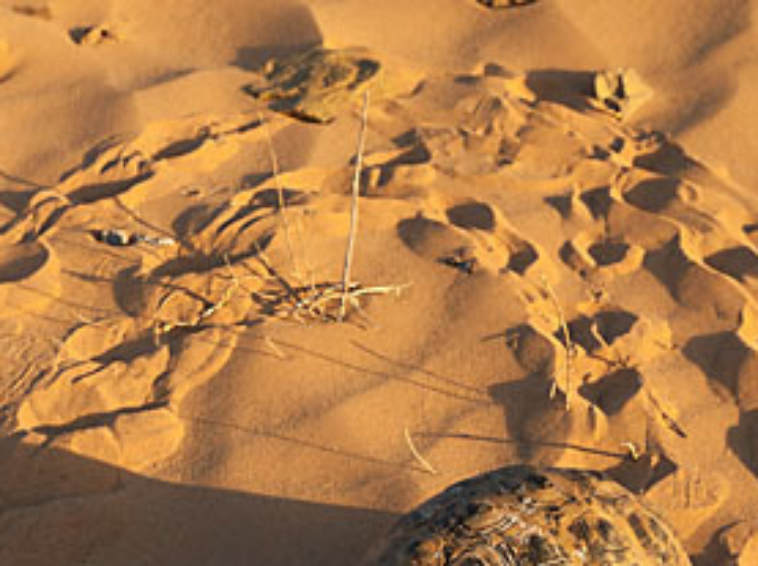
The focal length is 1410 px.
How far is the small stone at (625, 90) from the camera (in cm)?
567.2
